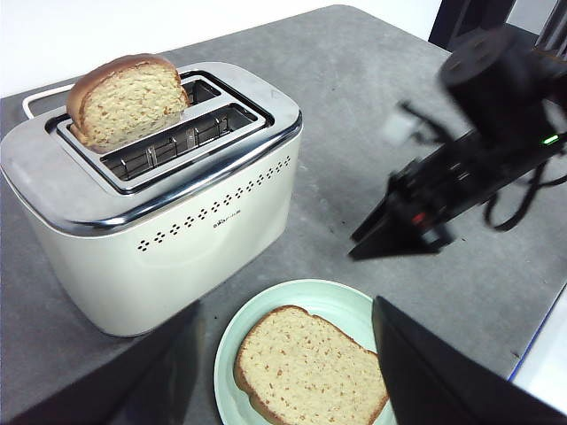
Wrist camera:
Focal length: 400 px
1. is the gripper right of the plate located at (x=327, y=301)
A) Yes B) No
B
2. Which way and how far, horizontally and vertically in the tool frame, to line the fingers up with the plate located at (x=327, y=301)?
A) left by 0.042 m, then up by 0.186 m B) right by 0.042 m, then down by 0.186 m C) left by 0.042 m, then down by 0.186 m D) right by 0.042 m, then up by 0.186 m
B
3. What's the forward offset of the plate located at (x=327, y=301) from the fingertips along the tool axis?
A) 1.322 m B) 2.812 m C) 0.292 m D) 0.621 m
C
